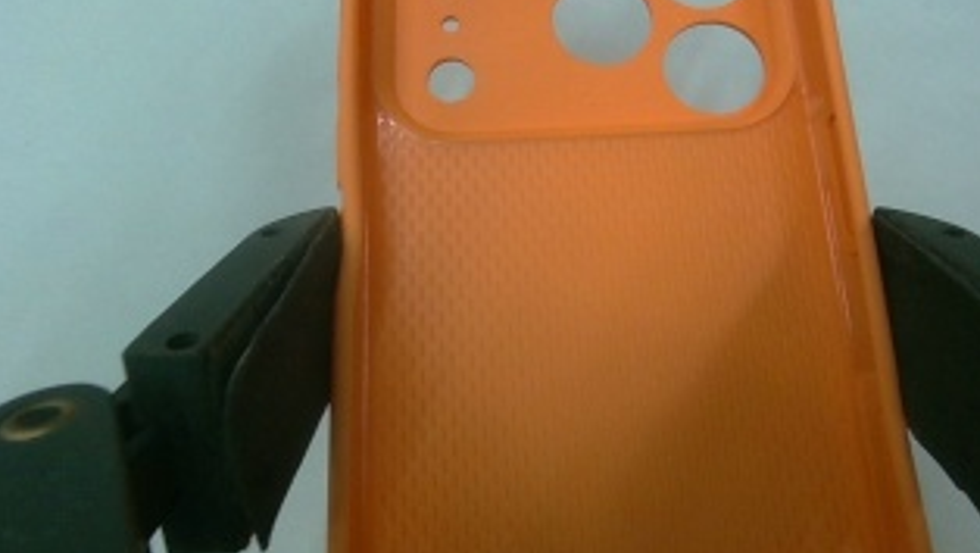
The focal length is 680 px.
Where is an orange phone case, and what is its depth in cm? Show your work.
Pixel: (616, 401)
Edge pixels: (344, 210), (866, 210)
Apparent size = 866 - 344 = 522 px
Actual size: about 6.8 cm
Distance from the camera = focal length * actual size / apparent size = 680 * 6.8 / 522 = 8.9 cm
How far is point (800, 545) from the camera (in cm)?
8.3
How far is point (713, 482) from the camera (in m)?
0.085
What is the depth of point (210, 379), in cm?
6.1
